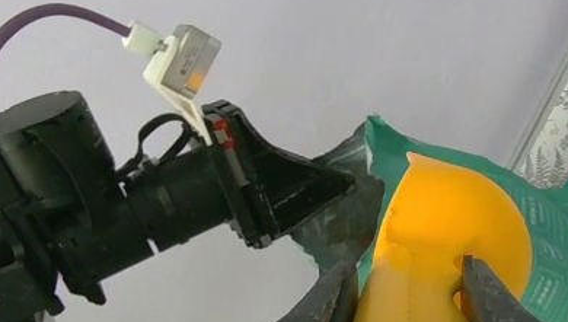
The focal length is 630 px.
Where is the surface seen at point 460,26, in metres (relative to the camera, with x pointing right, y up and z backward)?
(0.250, 0.190, -0.870)

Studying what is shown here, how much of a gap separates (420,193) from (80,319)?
735 millimetres

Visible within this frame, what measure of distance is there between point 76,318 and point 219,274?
0.175 metres

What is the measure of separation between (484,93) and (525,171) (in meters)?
0.139

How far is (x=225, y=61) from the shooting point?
80.1cm

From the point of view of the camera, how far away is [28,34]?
0.747 metres

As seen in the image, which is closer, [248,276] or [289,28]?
[289,28]

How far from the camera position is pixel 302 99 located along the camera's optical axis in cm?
83.7

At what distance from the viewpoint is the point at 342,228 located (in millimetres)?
498

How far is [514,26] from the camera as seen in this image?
0.893m

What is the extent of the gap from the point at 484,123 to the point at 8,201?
68.6 cm

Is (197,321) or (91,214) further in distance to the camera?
(197,321)

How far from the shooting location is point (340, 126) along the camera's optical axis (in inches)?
33.74

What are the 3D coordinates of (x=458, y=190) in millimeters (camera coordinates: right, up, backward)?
(49, -8, -171)

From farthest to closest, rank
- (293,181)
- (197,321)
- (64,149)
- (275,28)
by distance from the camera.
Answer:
(197,321), (275,28), (293,181), (64,149)

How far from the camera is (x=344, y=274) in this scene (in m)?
0.130

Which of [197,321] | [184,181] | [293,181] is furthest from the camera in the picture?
[197,321]

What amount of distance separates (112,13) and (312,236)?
400 millimetres

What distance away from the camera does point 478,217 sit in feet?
0.547

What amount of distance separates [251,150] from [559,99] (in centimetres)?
56.2

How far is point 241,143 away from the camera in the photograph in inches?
17.33

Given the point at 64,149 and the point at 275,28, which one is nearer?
the point at 64,149

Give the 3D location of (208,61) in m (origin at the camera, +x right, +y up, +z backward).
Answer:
(-0.045, 0.063, -0.427)
